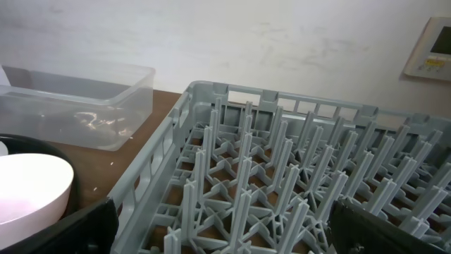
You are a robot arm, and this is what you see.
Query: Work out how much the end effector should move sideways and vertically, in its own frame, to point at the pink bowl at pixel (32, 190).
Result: left 24.1 cm and down 12.0 cm
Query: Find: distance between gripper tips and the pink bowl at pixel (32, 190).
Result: roughly 30.8 cm
